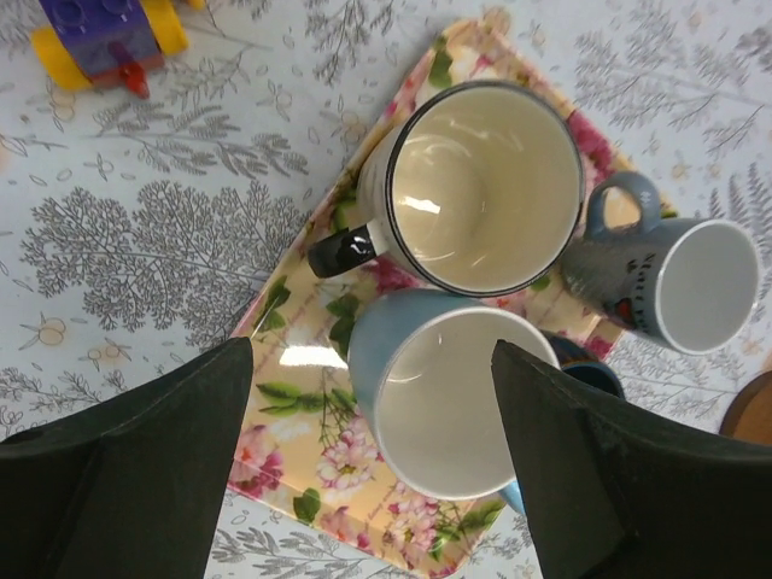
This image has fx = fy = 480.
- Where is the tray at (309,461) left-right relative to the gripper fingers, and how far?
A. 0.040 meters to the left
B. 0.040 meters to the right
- A. 0.040 meters to the left
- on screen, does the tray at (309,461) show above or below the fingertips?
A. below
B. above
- A. below
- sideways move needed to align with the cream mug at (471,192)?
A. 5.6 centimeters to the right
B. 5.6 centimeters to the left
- A. 5.6 centimeters to the right
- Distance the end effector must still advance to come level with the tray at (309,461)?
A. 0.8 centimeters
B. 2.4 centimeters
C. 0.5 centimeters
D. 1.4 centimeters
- B. 2.4 centimeters
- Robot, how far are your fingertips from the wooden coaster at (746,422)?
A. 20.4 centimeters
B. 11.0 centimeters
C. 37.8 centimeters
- C. 37.8 centimeters
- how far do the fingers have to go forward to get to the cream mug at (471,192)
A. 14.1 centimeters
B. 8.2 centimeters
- A. 14.1 centimeters
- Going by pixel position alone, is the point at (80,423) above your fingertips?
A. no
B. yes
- A. no
